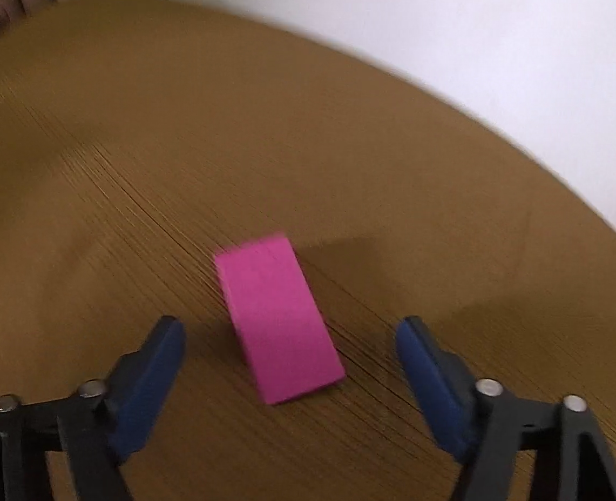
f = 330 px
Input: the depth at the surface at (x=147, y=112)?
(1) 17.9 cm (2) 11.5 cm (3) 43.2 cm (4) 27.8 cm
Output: 1
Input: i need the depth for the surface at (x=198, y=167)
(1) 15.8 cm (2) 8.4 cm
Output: 1
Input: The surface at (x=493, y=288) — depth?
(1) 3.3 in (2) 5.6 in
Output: 2
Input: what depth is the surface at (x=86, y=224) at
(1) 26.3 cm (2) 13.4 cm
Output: 2
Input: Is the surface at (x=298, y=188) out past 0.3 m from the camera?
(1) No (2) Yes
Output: 1
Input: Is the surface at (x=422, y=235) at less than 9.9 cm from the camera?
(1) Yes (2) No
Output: 2
